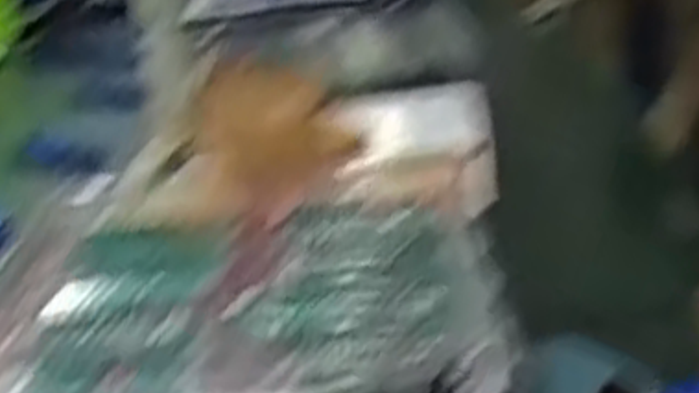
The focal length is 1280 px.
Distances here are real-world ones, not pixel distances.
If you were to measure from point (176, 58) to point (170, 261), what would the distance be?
58.9 cm

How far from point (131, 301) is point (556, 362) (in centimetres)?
64.4

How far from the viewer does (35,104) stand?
1.982 metres

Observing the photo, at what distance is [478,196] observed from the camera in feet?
4.139

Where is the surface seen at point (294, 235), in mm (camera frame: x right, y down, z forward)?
(-50, 36, 1188)

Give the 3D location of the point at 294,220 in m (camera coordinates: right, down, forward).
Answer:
(-0.051, 0.023, 1.203)

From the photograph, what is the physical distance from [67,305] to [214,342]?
0.170m

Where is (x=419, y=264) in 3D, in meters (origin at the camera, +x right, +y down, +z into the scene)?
(0.060, 0.058, 1.086)

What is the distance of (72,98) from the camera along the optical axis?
194.8cm

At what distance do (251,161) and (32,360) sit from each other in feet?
1.402

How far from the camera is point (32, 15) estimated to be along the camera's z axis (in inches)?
94.44

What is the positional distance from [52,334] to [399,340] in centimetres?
27.3

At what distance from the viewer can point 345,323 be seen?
0.909 m

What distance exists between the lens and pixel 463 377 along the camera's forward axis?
0.750 meters

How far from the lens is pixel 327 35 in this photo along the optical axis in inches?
81.99

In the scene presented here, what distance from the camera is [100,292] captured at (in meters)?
0.992

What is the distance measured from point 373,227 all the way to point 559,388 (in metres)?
0.463

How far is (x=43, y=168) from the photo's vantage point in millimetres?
1468
